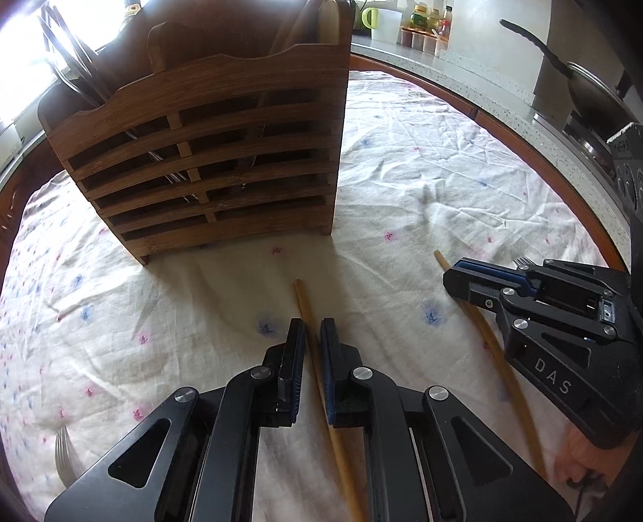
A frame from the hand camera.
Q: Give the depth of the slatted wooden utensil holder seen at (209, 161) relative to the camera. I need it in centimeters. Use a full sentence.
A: The camera is separated from the slatted wooden utensil holder seen at (209, 161) by 10.2cm.
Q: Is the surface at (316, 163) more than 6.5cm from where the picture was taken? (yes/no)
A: Yes
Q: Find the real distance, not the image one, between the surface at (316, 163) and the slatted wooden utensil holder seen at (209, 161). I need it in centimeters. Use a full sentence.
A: A straight line from the surface at (316, 163) to the slatted wooden utensil holder seen at (209, 161) would be 5.2cm long.
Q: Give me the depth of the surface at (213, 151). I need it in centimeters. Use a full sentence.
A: The distance between the lens and the surface at (213, 151) is 9.9cm.
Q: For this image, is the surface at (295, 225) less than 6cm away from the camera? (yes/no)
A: No
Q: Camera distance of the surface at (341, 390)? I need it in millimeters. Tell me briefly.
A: The surface at (341, 390) lies at roughly 73mm from the camera.
